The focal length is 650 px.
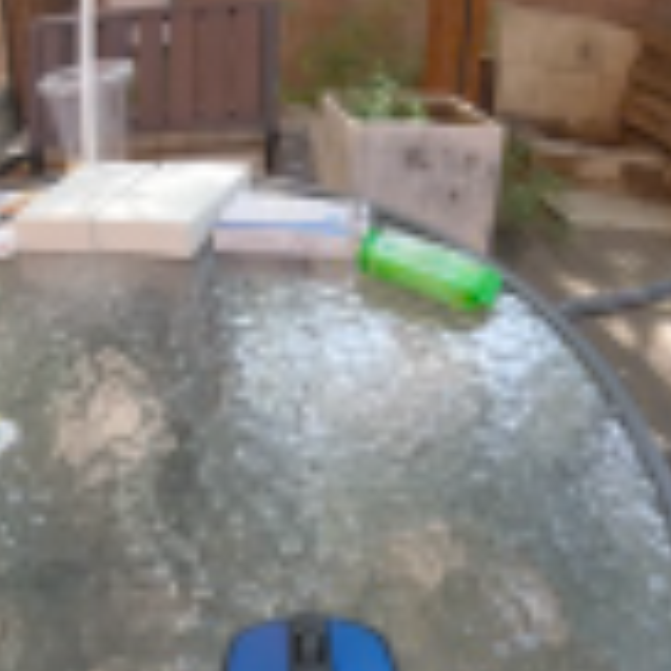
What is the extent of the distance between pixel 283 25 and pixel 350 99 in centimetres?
158.6

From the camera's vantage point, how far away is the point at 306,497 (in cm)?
26.5

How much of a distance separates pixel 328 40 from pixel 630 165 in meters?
1.635

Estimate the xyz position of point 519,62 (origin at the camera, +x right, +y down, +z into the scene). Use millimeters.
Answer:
(954, -1478, 3102)

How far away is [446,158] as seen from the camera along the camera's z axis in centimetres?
167.0

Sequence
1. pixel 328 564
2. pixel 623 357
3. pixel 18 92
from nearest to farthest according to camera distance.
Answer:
pixel 328 564
pixel 623 357
pixel 18 92

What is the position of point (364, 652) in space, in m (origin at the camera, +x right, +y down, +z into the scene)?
(0.009, 0.093, 0.176)

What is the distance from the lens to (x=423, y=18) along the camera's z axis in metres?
3.141

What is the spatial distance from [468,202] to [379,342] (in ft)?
4.903

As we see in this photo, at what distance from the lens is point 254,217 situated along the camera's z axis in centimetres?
45.3

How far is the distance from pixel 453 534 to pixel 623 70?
3.671 metres

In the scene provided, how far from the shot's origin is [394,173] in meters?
1.662

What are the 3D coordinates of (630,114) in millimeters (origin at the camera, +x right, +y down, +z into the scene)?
(1659, -1335, 3272)

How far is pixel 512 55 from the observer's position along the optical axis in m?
3.075

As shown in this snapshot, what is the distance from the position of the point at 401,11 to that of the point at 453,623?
3.446m

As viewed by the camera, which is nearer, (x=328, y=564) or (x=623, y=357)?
(x=328, y=564)

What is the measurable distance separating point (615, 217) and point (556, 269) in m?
0.742

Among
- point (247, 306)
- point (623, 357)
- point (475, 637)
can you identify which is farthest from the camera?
point (623, 357)

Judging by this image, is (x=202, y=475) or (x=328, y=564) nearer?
(x=328, y=564)

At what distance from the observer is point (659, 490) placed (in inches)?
10.81

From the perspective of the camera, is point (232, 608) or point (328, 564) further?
point (328, 564)

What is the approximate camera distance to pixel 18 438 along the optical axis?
287 millimetres

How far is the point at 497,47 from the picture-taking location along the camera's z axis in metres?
3.048
